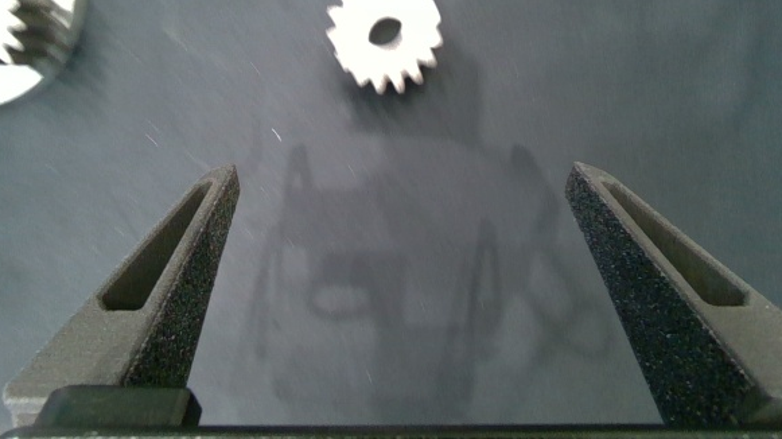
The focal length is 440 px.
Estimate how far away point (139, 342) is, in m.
0.071
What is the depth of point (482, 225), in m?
0.209
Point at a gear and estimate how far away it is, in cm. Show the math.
Pixel: (388, 2)
Edges: (335, 53), (433, 3)
Size in the image = √((433 - 335)² + (53 - 3)²) = 110 px
True size ≈ 4.2 cm
Depth = focal length × true size / size in the image = 440 × 4.2 / 110 = 16.8 cm
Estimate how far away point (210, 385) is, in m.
0.250
